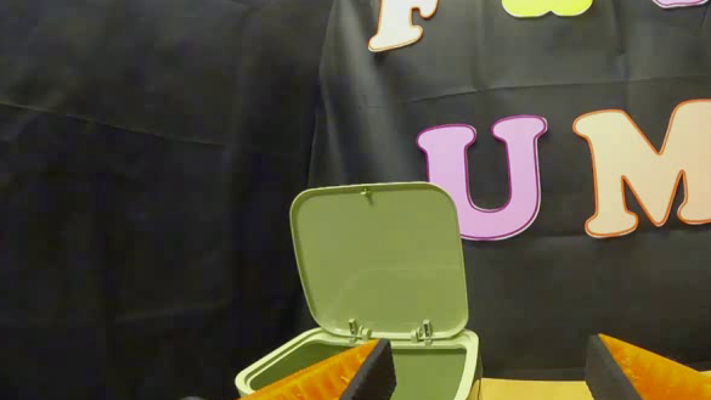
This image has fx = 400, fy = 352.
The spot at (645, 101) is less than 1000 millimetres from camera, true? Write 1 for yes and 0 for no. Answer: 1
Give me the range from the camera to the spot at (626, 1). Answer: Roughly 589 millimetres.
What's the distance from my viewpoint to the spot at (218, 15)? Answer: Roughly 755 millimetres.
What distance is there between the spot at (410, 101) and the spot at (422, 299)? Answer: Roughly 650 millimetres.
how far is it the spot at (642, 39) to the spot at (626, 1) Answer: Roughly 120 millimetres.
